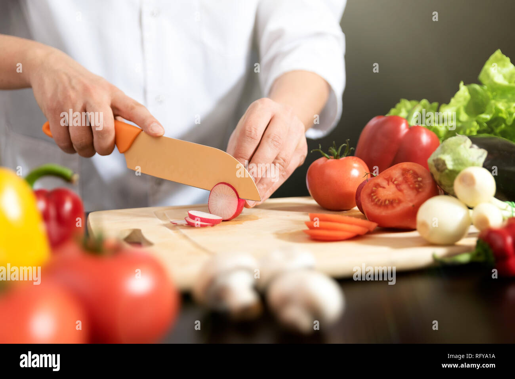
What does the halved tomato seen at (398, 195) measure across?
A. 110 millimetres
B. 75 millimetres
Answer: B
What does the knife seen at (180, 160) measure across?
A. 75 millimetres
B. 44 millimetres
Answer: B
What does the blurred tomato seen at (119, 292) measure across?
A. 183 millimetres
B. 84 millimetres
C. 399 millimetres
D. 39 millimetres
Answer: B
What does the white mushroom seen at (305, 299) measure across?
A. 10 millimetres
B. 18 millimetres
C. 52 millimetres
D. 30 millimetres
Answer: C
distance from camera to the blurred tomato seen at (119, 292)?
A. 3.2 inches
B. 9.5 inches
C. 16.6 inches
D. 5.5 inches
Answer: C
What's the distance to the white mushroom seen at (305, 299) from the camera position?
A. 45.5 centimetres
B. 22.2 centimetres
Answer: A
